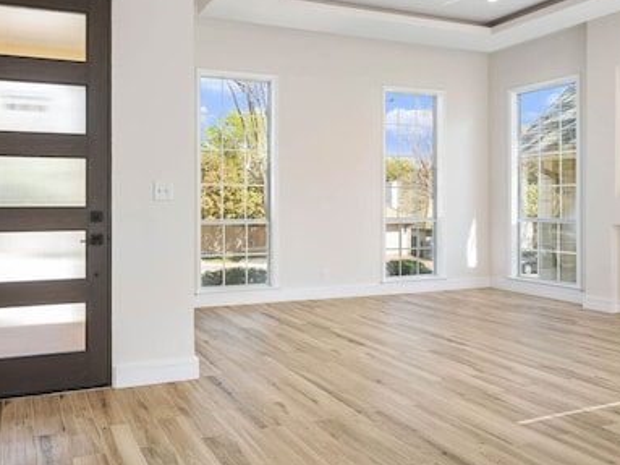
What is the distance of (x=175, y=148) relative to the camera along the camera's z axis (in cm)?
352

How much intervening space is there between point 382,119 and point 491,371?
3.91 meters

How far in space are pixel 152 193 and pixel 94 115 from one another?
64cm

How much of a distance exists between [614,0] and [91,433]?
6.23 meters

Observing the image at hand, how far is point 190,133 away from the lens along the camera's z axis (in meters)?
3.55

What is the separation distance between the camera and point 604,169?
6.46 metres

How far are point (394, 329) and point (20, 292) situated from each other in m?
3.44

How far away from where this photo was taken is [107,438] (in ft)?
8.81

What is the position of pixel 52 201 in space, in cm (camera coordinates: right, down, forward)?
(-164, -19, 316)

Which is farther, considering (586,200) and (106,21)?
(586,200)

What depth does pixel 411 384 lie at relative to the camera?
3756 mm

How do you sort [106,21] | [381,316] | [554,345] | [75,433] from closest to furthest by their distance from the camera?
1. [75,433]
2. [106,21]
3. [554,345]
4. [381,316]

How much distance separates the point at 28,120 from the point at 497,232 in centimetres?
655

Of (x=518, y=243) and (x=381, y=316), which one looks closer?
(x=381, y=316)

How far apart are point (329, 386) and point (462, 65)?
222 inches

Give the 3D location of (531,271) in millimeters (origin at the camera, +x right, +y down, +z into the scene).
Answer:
(2878, 488, 7658)

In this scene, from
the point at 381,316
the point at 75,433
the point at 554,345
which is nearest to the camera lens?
the point at 75,433

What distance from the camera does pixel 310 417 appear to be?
3121 millimetres

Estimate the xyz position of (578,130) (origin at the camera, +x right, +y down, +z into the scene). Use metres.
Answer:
(3.17, -1.25, 6.90)

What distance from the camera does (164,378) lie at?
3551mm

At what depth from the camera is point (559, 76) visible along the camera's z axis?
704cm

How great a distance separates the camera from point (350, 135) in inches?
271

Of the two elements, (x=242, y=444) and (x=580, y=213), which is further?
(x=580, y=213)
